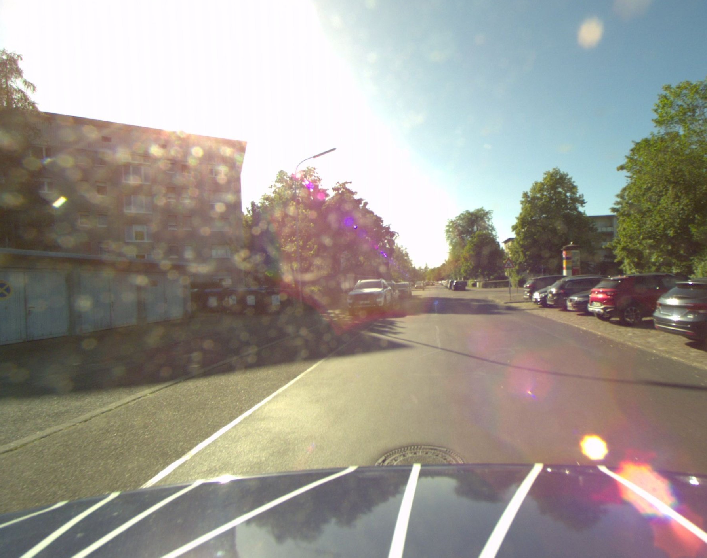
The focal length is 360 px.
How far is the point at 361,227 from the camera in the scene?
33.8 meters

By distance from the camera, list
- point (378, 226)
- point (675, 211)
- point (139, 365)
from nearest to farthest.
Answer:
point (139, 365)
point (675, 211)
point (378, 226)

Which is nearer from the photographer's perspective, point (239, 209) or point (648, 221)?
point (648, 221)

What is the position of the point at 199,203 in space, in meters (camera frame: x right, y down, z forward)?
(-14.58, -7.45, 39.16)

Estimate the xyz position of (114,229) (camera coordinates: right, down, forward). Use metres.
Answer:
(-20.39, -4.37, 36.37)

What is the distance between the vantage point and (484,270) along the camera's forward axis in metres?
68.5

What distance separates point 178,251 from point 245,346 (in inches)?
1186

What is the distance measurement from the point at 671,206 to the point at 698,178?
5.48 ft

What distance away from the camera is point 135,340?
13.6 m

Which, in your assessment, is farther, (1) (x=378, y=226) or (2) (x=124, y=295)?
(1) (x=378, y=226)

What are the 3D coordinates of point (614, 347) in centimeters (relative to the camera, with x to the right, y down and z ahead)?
(643, 168, 782)

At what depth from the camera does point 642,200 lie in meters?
17.1

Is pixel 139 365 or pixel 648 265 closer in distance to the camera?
pixel 139 365

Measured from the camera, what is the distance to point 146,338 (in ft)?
46.0

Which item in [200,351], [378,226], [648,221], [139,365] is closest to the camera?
[139,365]

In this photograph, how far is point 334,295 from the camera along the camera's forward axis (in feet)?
87.4

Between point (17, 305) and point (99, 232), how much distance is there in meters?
26.3

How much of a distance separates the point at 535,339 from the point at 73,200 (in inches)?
1550

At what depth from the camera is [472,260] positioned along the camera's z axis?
222 ft

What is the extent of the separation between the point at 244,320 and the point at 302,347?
8.64 m

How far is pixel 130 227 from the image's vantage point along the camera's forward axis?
3861cm

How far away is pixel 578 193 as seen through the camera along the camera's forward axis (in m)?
50.1

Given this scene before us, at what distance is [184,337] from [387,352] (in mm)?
7908
